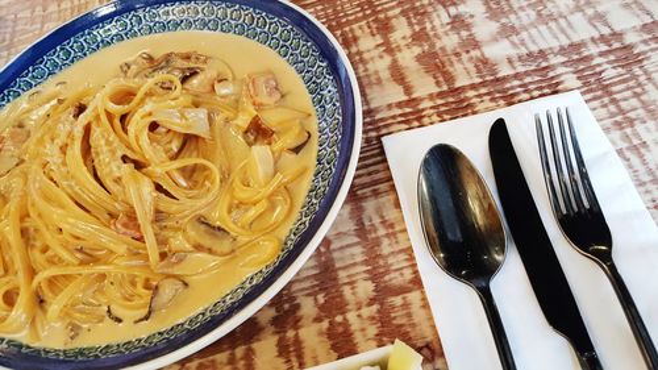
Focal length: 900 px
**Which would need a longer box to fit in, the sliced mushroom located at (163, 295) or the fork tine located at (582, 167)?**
the fork tine

